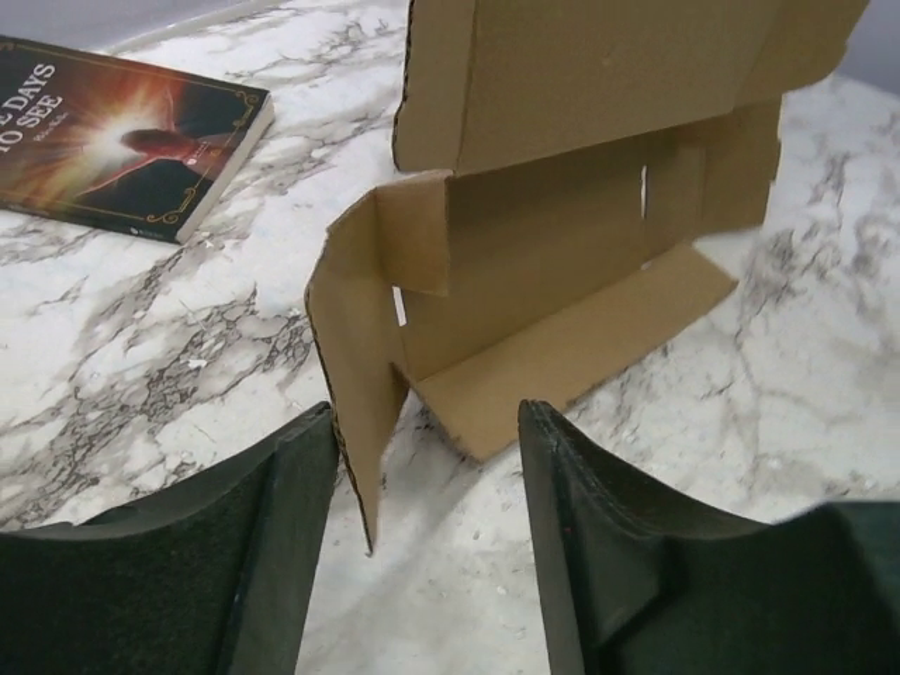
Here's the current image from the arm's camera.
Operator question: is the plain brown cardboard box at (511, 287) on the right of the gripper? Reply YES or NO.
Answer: YES
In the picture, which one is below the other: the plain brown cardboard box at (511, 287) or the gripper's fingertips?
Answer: the gripper's fingertips
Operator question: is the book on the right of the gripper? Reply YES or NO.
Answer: NO
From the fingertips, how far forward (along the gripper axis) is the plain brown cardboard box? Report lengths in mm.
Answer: about 104 mm
